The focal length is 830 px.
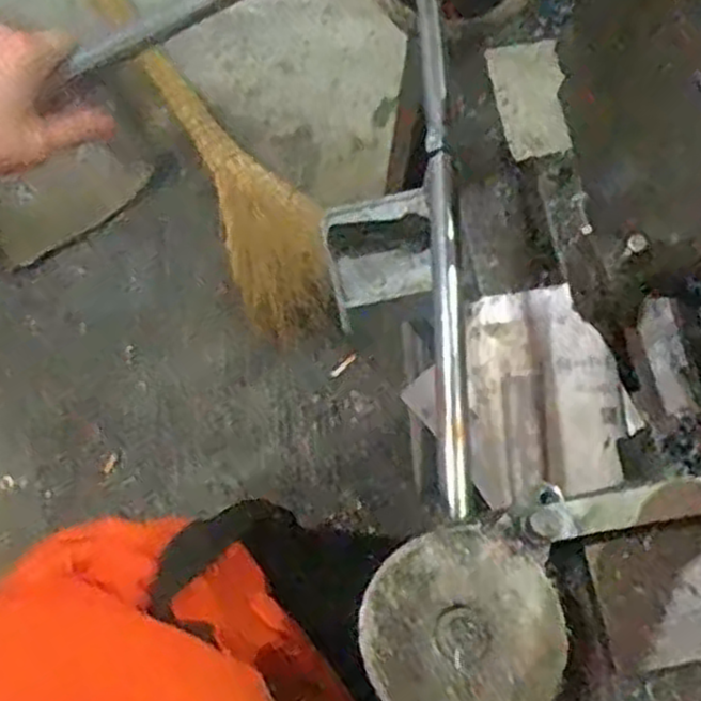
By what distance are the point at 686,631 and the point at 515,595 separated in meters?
0.089

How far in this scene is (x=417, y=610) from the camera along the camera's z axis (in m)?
0.423

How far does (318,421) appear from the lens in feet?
4.525

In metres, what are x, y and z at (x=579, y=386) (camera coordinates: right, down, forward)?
(0.163, 0.025, 0.602)

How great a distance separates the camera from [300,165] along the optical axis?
1.494m

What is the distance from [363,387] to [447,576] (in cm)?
94.8

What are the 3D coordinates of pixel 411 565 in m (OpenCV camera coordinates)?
(0.031, 0.110, 0.428)

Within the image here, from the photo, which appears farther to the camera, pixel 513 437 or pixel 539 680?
pixel 513 437

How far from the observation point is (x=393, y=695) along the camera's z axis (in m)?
0.411

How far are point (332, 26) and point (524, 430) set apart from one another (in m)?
1.060

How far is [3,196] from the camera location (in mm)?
1390

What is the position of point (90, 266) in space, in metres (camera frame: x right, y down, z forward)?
(-0.442, -0.143, 1.398)

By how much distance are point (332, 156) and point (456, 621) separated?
1.155 m

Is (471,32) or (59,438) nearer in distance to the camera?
(471,32)

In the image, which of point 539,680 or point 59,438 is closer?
point 539,680

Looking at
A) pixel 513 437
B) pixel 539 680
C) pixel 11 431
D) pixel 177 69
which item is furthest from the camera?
pixel 177 69

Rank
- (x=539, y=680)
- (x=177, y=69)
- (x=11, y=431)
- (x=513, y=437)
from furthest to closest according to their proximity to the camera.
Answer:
(x=177, y=69) → (x=11, y=431) → (x=513, y=437) → (x=539, y=680)

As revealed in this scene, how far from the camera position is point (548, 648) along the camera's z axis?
16.47 inches

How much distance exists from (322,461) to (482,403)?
29.95 inches

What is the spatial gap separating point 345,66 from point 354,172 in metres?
0.188

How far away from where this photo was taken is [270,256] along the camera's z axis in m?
1.358

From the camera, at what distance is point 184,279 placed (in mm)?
1445

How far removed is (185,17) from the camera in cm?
45.4
